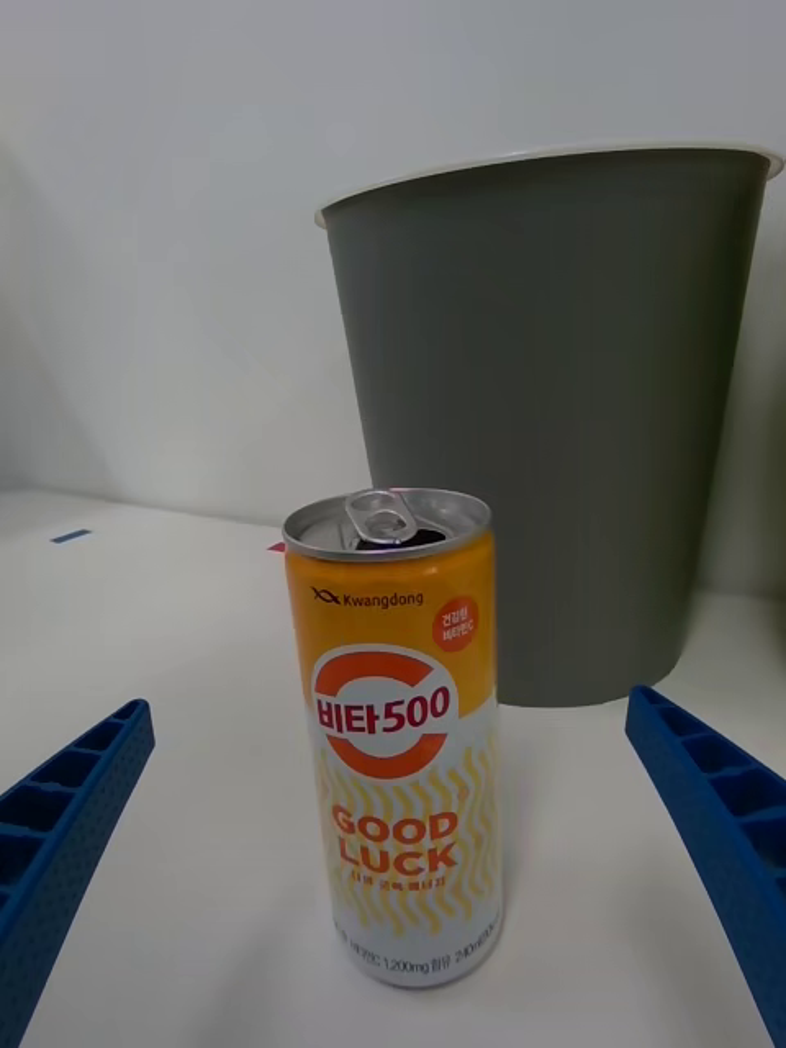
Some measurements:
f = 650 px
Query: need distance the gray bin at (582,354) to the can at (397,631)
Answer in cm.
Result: Roughly 14.5 centimetres.
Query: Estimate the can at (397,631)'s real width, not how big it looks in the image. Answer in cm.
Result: 4.7 centimetres
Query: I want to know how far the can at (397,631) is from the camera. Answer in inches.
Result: 5.6 inches from the camera.
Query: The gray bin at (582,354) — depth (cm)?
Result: The gray bin at (582,354) sits about 23.6 centimetres away.
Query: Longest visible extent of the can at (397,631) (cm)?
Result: Around 13.8 centimetres, longest side.
